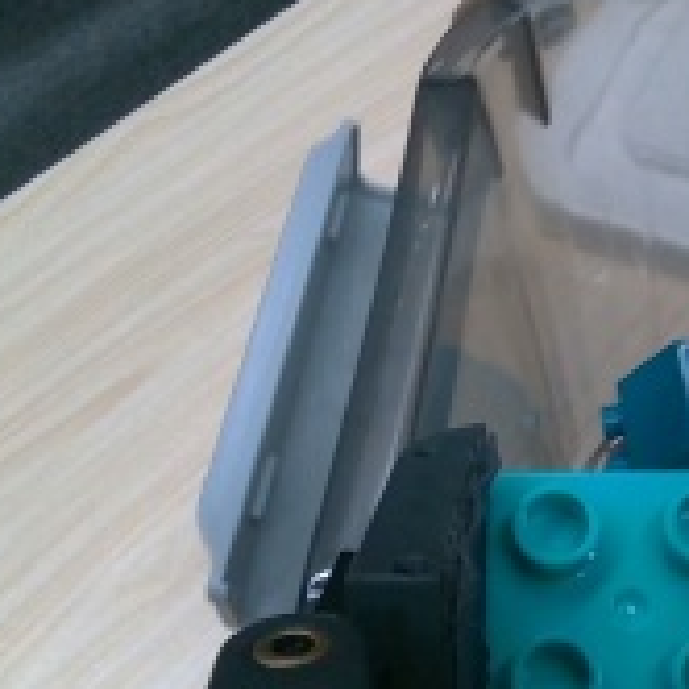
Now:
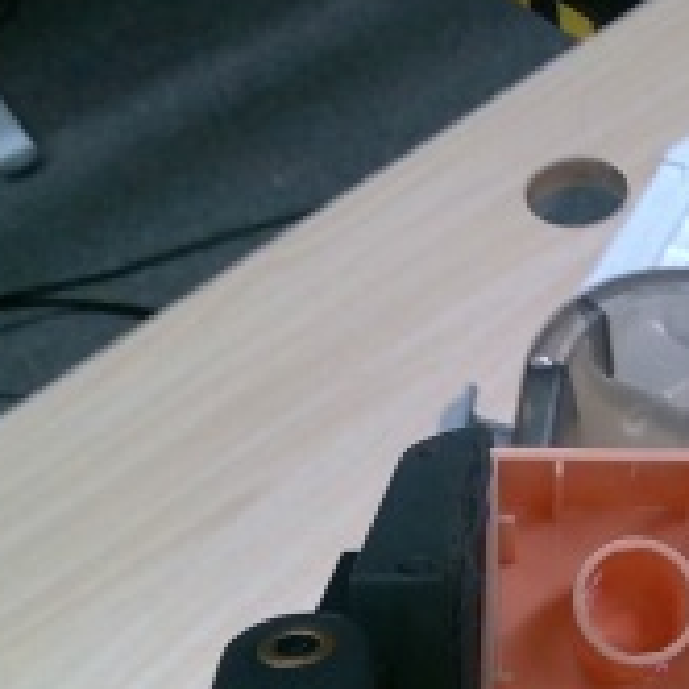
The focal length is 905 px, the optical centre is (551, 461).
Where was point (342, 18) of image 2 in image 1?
out of view
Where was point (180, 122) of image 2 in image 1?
[104, 63]
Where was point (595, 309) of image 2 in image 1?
[517, 10]
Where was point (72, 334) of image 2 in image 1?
hidden
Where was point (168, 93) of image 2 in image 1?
[89, 34]
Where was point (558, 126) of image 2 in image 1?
out of view
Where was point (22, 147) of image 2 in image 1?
out of view
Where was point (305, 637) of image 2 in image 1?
on the gripper
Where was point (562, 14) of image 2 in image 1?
out of view
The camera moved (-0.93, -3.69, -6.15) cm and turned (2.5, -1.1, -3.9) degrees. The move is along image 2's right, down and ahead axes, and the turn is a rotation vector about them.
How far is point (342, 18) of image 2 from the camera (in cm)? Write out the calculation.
Same point in image 1: out of view, so can't triangulate
Estimated depth ~ 164.6 cm
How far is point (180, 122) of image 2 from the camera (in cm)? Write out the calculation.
Same point in image 1: (104, 63)
Lens distortion: small
Without the rotation = (104, 63) rotated by (-2.5, 1.1, 3.9) degrees = (159, 85)
Shift in y = 85 - 122 = -37 px
Pixels from centre = 85 - 461 = -376 px
Depth = (focal length * move down - pixels from centre * move ahead) / shift = (905 * (-3.69) - (-376) * (-6.15)) / (-37) = (-3339.45 - 2312.4) / (-37) = -5651.85 / (-37) = 152.8 cm
